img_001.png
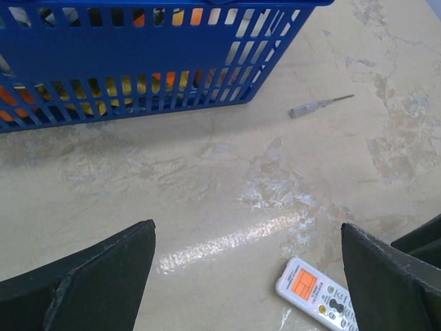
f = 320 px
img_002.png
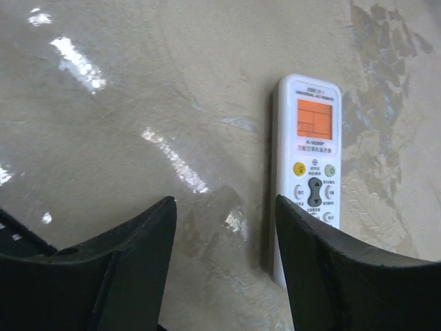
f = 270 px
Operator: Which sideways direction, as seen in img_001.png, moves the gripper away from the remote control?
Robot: Left
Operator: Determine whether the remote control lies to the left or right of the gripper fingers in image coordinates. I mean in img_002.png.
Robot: Right
